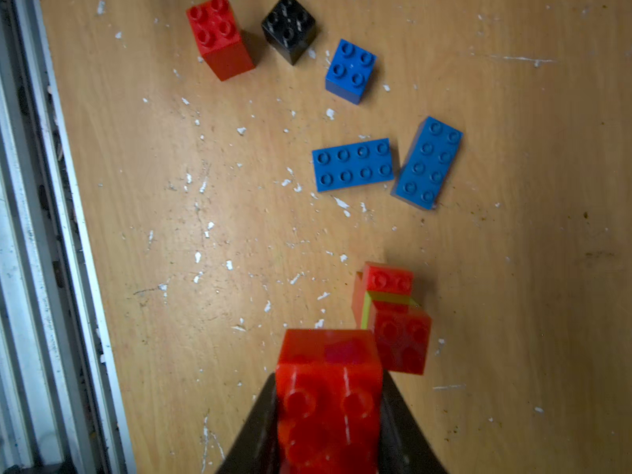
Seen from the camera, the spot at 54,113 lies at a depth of 10.2 in.
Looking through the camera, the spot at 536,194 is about 9.1 in away.
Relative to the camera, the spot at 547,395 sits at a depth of 9.6 in.
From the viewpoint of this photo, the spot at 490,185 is 9.1 in away.
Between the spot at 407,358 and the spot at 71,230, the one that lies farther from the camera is the spot at 71,230.
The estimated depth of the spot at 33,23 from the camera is 9.7 in.
